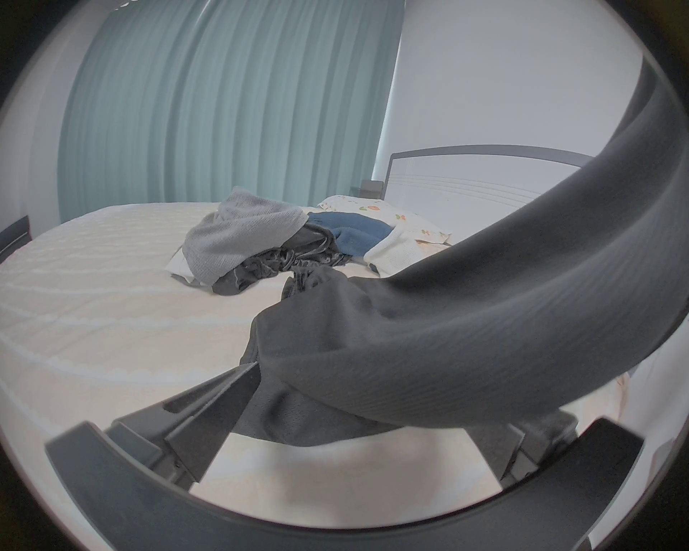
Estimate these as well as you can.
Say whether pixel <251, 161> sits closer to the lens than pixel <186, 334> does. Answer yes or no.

no

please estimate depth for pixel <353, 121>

~48.0 in

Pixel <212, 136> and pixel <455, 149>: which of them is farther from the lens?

pixel <212, 136>

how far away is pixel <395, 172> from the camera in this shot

~42.4 in

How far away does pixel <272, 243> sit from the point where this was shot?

~11.6 in

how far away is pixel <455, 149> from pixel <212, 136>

~60.7 in

